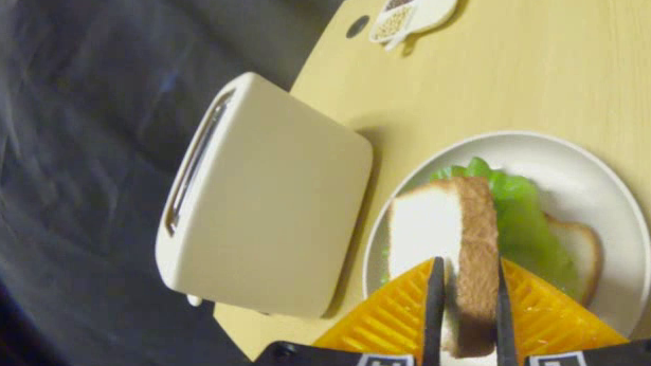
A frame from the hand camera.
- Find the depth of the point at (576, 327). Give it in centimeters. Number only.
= 7.5
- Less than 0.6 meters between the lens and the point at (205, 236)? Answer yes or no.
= Yes.
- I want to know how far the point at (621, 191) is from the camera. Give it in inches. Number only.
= 5.6
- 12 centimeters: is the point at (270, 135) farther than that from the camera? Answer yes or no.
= Yes.
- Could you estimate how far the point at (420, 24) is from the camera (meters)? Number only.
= 0.381
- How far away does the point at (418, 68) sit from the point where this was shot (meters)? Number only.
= 0.374
